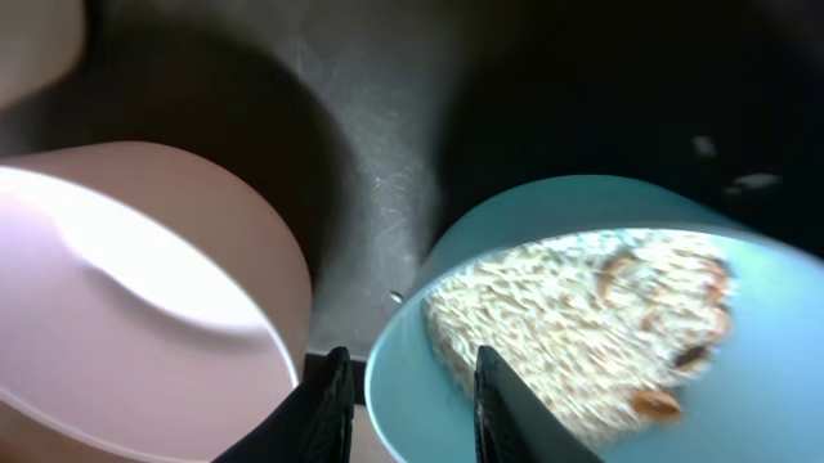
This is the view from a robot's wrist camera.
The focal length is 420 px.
How far would the fingers have to move in a straight line to touch the rice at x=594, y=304? 0.080 metres
